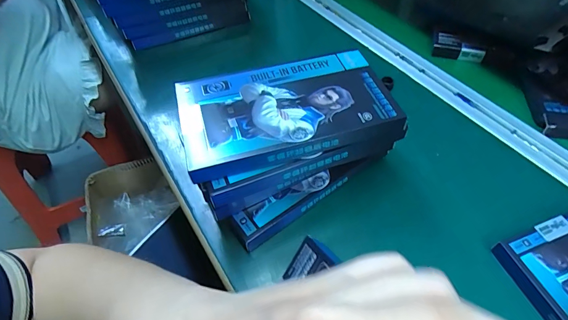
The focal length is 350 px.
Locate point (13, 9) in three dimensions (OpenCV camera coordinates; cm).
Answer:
(-53.9, -30.1, 70.8)

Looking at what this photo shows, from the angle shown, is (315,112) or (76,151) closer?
(315,112)

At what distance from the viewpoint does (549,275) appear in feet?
0.805

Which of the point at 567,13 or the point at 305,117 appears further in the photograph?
the point at 567,13

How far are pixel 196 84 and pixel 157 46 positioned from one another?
24.3cm

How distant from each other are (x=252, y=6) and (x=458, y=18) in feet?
0.928

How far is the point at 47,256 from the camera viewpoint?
0.280 meters

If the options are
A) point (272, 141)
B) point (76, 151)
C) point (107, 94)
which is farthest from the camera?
point (76, 151)

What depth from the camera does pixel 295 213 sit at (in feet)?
0.979

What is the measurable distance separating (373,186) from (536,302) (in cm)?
15.5

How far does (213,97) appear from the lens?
11.04 inches

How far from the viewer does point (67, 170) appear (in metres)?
1.375

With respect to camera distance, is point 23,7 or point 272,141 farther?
point 23,7

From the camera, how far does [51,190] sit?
126.7 centimetres

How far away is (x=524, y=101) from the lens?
1.270ft

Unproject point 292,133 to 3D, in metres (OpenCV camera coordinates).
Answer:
(0.007, -0.019, 0.252)

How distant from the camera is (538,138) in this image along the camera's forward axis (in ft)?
1.160

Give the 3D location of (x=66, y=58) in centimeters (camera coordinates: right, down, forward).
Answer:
(-44.0, -20.5, 71.6)

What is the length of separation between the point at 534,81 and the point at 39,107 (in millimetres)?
862

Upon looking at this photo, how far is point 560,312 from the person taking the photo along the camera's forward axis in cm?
23.2

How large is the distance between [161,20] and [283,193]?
0.313 metres

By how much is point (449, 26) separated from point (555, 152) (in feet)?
0.670

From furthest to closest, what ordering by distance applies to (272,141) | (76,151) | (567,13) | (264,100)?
(76,151), (567,13), (264,100), (272,141)
